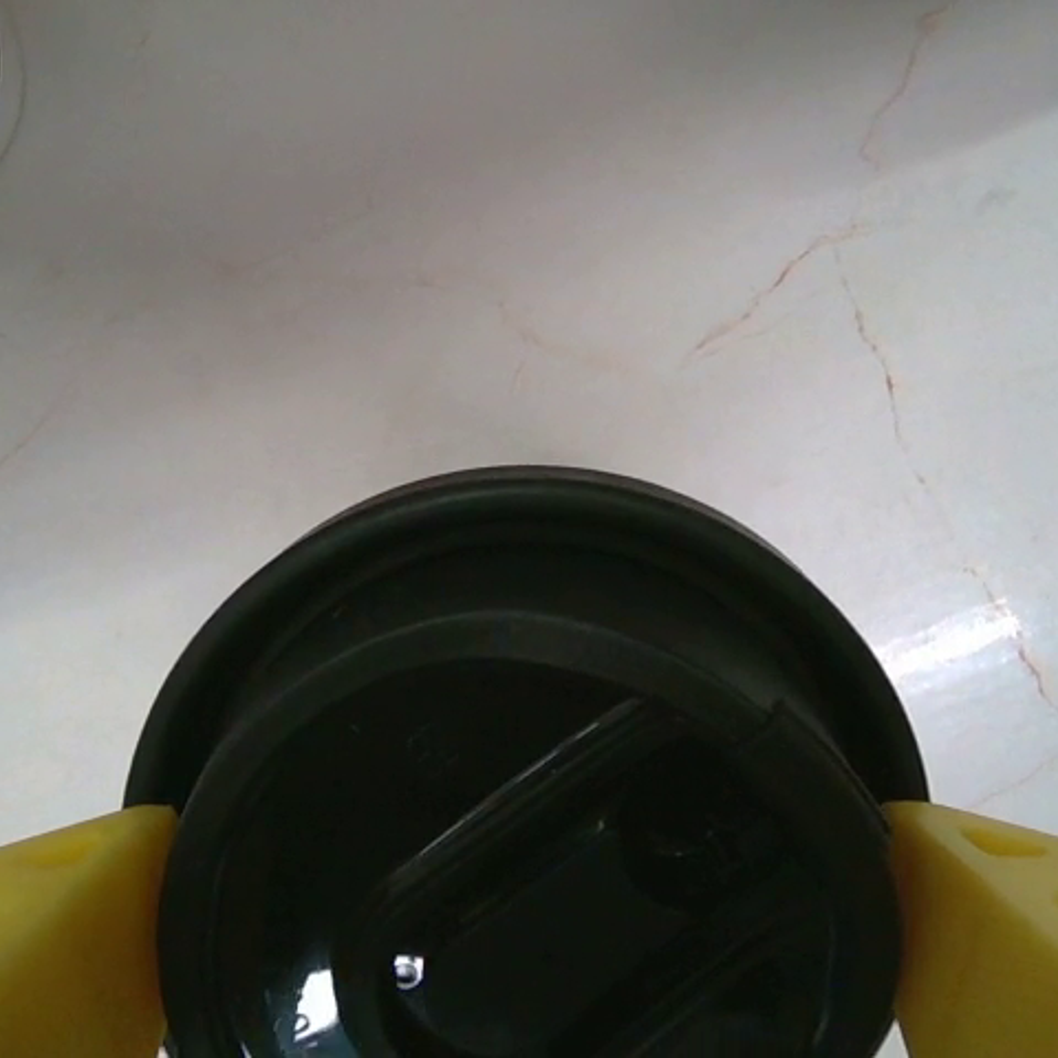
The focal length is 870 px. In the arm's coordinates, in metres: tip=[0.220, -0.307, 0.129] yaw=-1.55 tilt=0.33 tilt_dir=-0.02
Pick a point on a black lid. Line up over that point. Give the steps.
Black lid: pixel (527, 761)
Going straight down, the gripper lands at: (527, 850)
Error right in the image ≈ 0.000 m
Error up in the image ≈ 0.015 m
Image right, in the arm's axes = (cos(yaw), sin(yaw)) = (cos(-1.55), sin(-1.55)) = (0.021, -1.000)
Image up, in the arm's axes = (-sin(yaw), cos(yaw)) = (1.000, 0.021)
Move = error right × image right + error up × image up = 0.000 × (0.021, -1.000) + 0.015 × (1.000, 0.021) = (0.015, 0.000) m
Goal = tip + move = (0.220, -0.307) + (0.015, 0.000) = (0.235, -0.307) m
Distance to move = √(0.015² + 0.000²) = 0.015 m
Lined up before the move (within 0.02 m)? 0.015 < 0.02, so yes
